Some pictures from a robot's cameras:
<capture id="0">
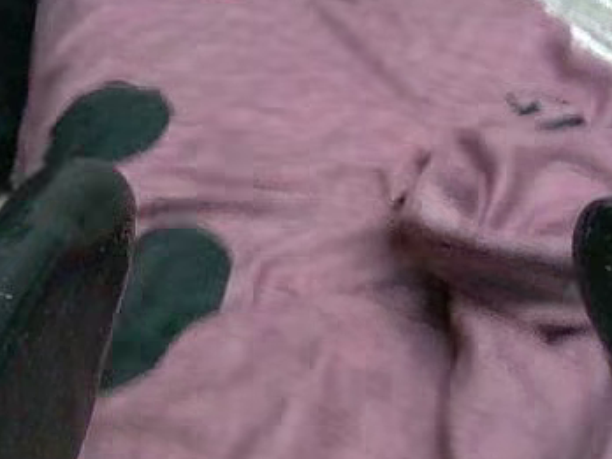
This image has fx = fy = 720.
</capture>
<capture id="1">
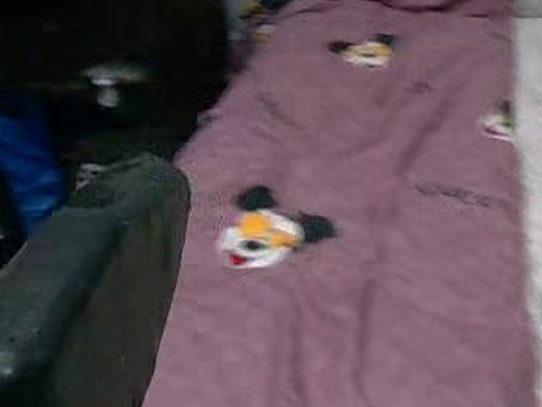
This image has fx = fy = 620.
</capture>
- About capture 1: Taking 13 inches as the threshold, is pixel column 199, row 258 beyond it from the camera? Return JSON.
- {"value": true}
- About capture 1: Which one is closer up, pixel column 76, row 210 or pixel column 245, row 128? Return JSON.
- {"value": "pixel column 76, row 210"}
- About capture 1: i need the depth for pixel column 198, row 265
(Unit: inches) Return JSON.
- {"value_in": 25.5}
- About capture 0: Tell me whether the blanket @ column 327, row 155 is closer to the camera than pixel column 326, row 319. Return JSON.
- {"value": false}
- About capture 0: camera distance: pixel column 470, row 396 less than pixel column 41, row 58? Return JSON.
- {"value": true}
